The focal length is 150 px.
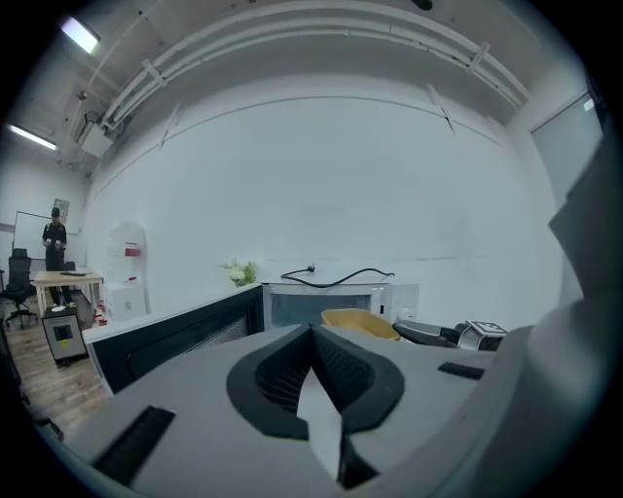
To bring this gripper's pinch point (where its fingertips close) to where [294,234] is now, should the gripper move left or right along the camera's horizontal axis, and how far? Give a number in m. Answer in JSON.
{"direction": "left", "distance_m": 0.097}

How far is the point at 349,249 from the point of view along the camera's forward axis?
70.9cm

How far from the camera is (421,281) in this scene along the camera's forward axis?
2.172ft

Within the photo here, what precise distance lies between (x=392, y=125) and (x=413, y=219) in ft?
2.251

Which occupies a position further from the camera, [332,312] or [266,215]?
[266,215]

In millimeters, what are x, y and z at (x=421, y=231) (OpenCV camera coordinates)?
(595, -99, 686)

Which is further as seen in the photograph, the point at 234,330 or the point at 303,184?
the point at 303,184

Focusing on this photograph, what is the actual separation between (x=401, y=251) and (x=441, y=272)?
286 millimetres

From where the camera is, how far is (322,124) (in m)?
0.791

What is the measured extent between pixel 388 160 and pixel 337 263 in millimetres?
684

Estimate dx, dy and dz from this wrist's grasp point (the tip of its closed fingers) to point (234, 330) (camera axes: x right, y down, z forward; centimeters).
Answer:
(-16.7, 11.3, 14.8)

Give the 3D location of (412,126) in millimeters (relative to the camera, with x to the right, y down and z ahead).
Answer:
(713, -874, 743)

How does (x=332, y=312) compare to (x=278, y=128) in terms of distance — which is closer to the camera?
(x=332, y=312)

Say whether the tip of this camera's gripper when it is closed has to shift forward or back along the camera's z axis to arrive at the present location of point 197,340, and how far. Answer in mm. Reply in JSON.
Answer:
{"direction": "forward", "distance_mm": 57}

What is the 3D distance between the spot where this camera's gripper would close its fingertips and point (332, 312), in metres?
0.211

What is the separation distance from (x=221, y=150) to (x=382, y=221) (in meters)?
1.173

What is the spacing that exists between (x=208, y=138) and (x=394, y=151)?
138.2 centimetres

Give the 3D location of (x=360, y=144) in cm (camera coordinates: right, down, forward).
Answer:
(29.4, -63.6, 75.7)

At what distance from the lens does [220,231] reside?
786mm

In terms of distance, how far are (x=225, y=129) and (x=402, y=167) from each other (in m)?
1.303

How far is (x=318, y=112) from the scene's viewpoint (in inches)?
31.68

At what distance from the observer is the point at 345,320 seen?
299 mm

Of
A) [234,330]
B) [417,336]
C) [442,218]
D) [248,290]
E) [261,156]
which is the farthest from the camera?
[261,156]

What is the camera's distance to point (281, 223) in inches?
29.58

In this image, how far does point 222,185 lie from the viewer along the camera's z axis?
0.814 meters

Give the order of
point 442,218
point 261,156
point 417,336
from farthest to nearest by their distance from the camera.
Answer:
point 261,156
point 442,218
point 417,336

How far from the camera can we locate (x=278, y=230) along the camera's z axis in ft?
2.459
